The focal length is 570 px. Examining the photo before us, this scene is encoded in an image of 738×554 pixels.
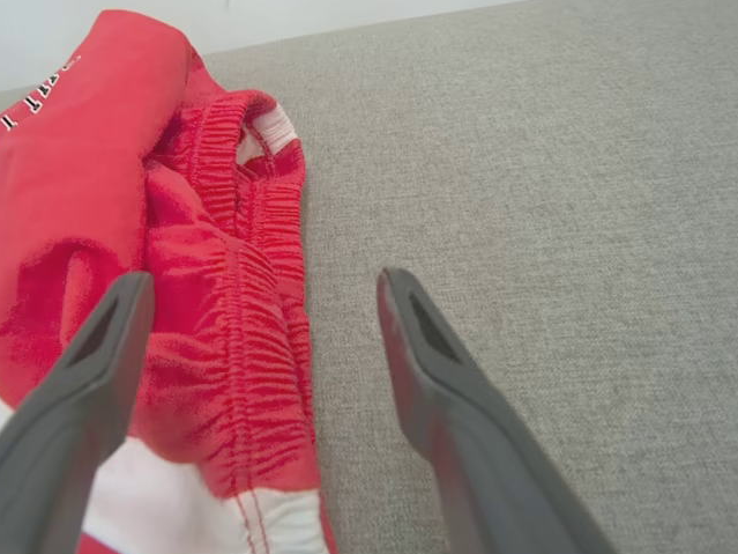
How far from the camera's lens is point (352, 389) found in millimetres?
175

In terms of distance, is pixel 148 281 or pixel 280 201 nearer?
pixel 148 281

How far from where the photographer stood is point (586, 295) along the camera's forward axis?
193 millimetres

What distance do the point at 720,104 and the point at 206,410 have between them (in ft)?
0.847

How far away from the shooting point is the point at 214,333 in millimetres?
130

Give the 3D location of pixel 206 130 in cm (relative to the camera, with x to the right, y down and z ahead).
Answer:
(-5.8, -5.3, 19.6)

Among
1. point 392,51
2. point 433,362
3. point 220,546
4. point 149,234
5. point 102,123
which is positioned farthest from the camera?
point 392,51

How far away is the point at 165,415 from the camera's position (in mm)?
122

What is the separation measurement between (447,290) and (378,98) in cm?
14.0

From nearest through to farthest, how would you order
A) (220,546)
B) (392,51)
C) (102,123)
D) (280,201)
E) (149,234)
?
(220,546) → (149,234) → (102,123) → (280,201) → (392,51)

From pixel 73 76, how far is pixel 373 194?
0.127 m

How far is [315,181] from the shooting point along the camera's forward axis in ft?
0.800

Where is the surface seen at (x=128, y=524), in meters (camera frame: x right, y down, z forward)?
(-0.054, 0.056, 0.126)

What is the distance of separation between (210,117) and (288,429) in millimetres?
125

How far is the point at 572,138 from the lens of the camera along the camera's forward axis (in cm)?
25.2

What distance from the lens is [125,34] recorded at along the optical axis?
219 millimetres

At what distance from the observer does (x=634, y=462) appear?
6.16 inches

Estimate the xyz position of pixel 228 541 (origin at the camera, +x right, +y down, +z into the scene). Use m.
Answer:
(-0.030, 0.056, 0.121)

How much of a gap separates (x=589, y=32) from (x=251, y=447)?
31.9 centimetres

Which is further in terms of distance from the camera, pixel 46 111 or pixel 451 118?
pixel 451 118

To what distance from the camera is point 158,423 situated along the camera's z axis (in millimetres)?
123

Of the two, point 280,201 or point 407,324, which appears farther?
point 280,201
